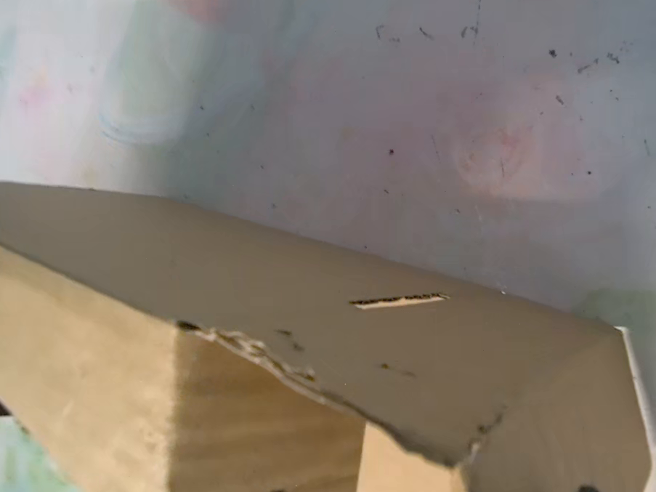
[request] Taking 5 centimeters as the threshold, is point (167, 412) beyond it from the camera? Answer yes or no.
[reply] yes
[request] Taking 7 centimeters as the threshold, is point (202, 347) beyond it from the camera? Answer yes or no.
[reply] yes
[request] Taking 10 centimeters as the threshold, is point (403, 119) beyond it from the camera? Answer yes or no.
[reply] yes
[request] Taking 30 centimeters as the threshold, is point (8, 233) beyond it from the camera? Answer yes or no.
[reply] no
